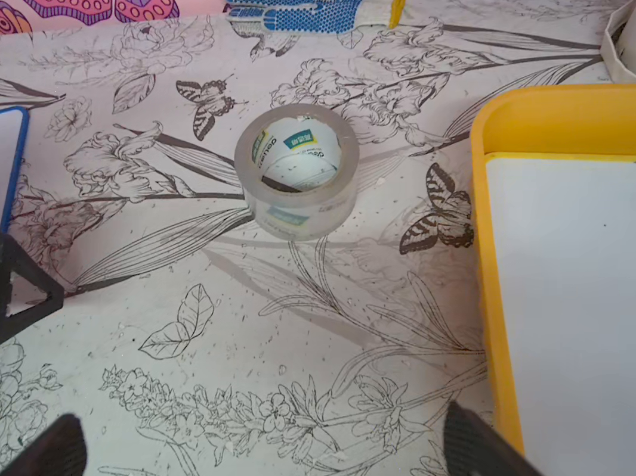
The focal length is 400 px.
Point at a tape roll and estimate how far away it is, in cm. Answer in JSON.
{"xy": [295, 154], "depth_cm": 38.7}
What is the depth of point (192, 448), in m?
0.274
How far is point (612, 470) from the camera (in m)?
0.218
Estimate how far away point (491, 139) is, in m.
0.310
